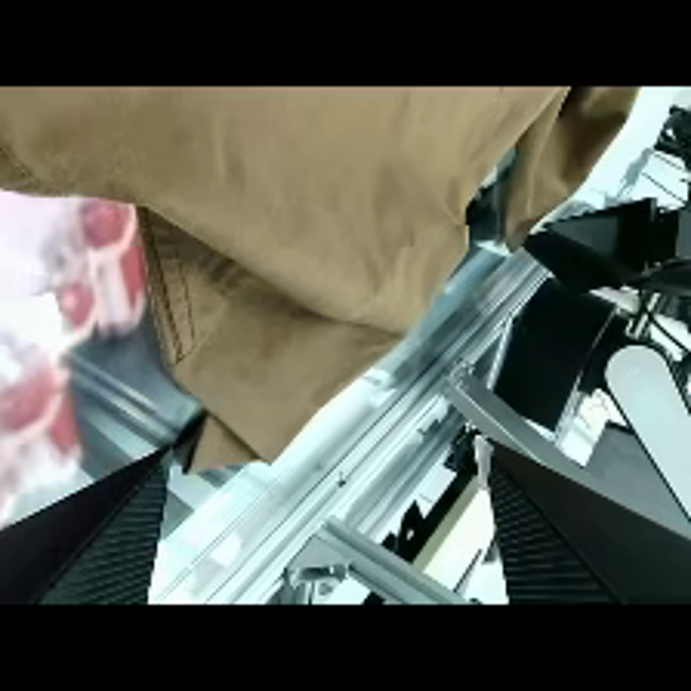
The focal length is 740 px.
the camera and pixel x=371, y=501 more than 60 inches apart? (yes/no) No
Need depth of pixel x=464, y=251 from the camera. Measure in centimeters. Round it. About 48 centimeters
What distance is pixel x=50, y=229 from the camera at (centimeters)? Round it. About 20 centimeters
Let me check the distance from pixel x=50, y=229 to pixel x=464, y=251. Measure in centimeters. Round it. About 33 centimeters
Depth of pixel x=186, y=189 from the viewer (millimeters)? About 231 millimeters
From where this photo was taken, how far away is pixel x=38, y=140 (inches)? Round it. About 7 inches
